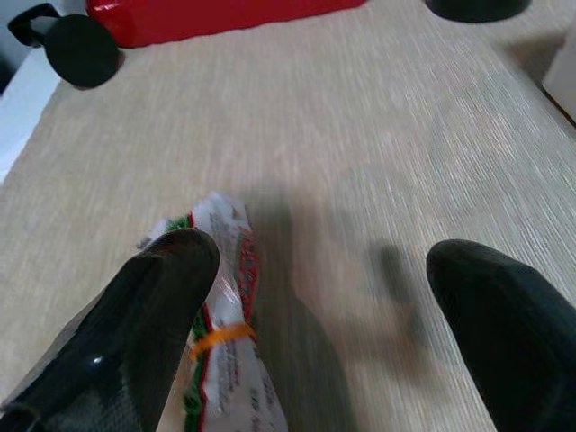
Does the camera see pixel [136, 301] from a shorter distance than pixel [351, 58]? Yes
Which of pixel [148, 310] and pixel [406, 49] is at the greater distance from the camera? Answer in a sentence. Between pixel [406, 49] and pixel [148, 310], the one that lies farther from the camera is pixel [406, 49].
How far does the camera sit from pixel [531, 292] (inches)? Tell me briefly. By my estimate, pixel [531, 292] is 2.6 inches from the camera.
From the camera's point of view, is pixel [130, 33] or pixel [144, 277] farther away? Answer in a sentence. Of pixel [144, 277] and pixel [130, 33], the more distant from the viewpoint is pixel [130, 33].
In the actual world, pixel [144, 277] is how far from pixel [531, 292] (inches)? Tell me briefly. As the crow flies, pixel [144, 277] to pixel [531, 292] is 2.8 inches.
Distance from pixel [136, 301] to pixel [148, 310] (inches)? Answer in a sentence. The actual distance between pixel [148, 310] and pixel [136, 301] is close to 0.1 inches.
